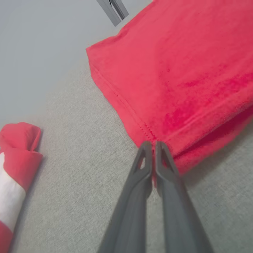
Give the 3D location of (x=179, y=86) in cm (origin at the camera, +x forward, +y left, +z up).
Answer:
(15.8, -5.0, 3.8)

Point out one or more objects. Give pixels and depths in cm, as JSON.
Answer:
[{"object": "garment", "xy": [213, 70], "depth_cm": 14.7}]

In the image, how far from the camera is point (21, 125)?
11.50 inches

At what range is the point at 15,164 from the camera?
8.65 inches

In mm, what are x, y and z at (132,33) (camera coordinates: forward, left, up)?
(271, -9, 143)

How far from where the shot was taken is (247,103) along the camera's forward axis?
113 mm

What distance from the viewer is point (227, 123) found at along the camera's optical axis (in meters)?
0.120

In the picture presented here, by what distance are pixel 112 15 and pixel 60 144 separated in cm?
58.5

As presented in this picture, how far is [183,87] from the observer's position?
155mm

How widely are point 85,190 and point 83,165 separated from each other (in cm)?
2.8

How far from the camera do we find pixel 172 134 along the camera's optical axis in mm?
134

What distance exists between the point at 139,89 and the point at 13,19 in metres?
0.587

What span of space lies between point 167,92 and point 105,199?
4.51 inches

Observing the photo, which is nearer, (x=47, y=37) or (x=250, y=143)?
(x=250, y=143)

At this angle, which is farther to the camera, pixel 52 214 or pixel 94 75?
pixel 94 75

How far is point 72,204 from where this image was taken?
0.576 feet

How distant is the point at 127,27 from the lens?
28.6cm

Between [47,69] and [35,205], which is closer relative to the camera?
[35,205]
